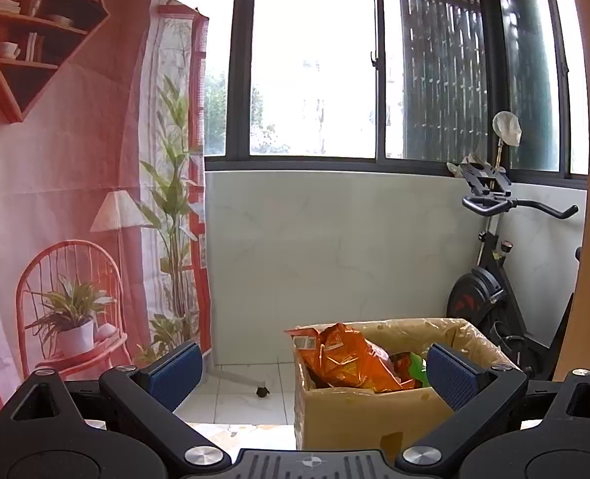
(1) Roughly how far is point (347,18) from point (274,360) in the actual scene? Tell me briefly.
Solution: ~1.78 metres
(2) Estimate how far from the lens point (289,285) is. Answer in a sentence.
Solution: It's 1.64 metres away.
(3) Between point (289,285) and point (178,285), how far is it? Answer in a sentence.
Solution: It's about 0.54 metres.
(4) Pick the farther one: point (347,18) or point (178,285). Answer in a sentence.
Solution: Point (347,18) is more distant.
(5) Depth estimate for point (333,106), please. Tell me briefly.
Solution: Roughly 1.72 metres.
